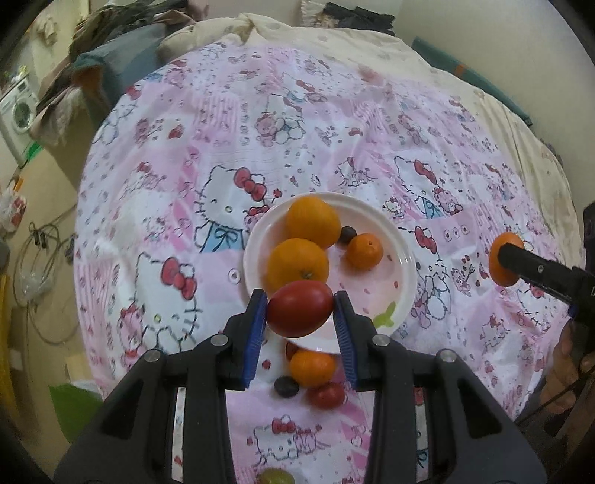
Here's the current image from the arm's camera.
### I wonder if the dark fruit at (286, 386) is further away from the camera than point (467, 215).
No.

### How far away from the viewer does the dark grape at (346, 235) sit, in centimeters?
About 28.2 cm.

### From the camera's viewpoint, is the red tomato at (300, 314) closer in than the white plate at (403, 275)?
Yes.

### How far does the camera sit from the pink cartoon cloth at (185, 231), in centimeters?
About 24.4 cm.

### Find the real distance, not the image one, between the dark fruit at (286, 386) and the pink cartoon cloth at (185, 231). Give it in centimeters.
About 19.9 cm.

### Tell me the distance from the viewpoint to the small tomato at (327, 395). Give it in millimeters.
About 177 mm.

